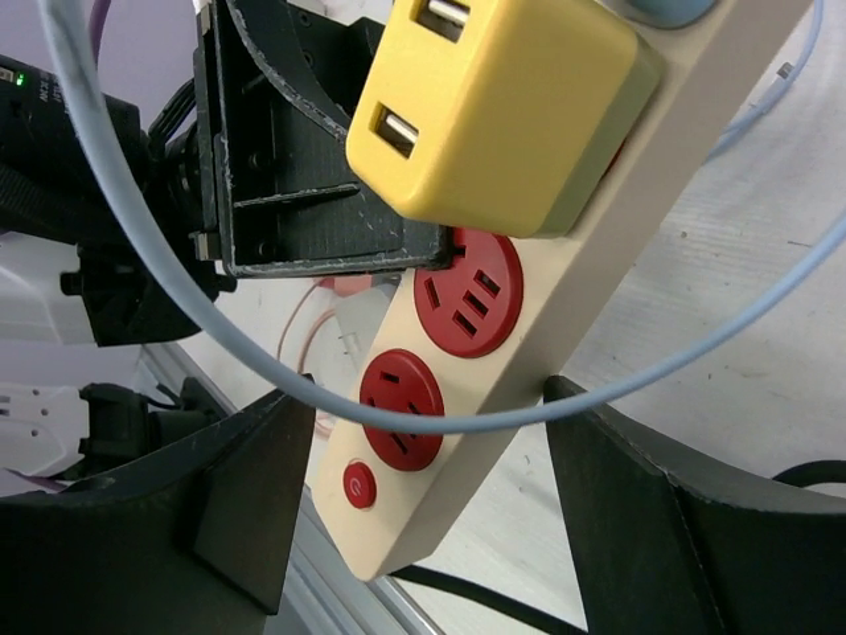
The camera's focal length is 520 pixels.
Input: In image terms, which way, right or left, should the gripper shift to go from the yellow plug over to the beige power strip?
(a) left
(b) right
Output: b
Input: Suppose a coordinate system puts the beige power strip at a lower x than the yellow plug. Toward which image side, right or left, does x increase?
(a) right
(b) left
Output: b
